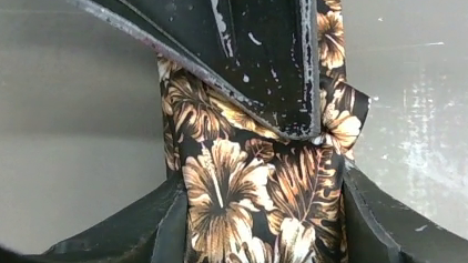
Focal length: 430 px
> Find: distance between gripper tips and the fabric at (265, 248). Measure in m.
About 0.043 m straight-line.
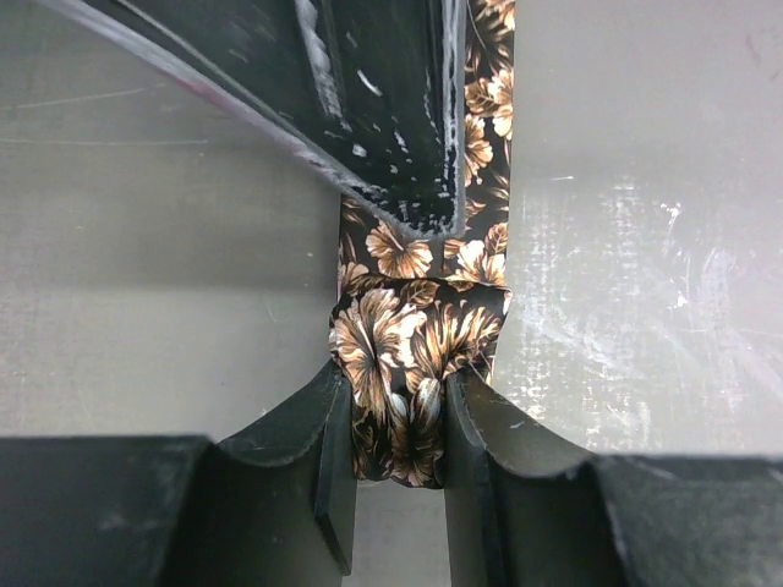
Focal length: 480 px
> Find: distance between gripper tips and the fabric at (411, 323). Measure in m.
About 0.037 m straight-line.
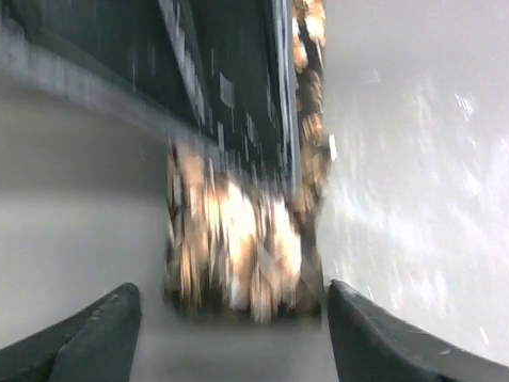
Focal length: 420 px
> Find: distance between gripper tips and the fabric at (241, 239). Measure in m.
About 0.031 m straight-line.
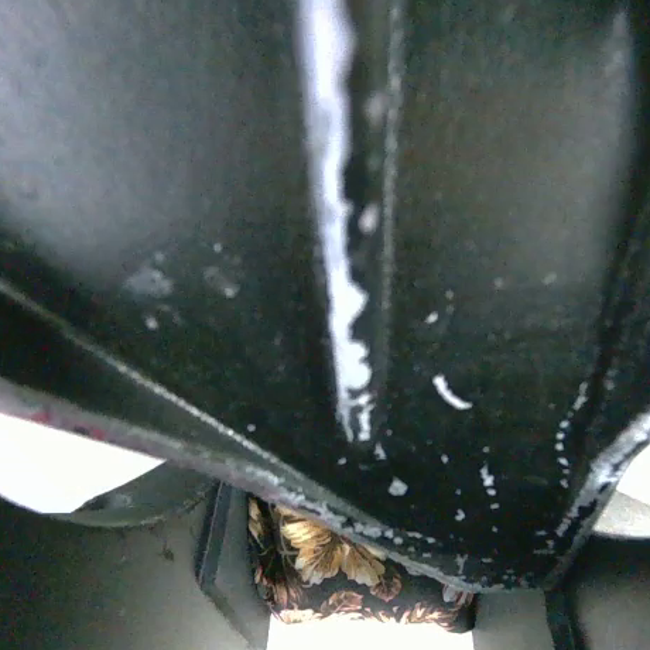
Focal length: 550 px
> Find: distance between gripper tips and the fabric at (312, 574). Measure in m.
About 0.054 m straight-line.
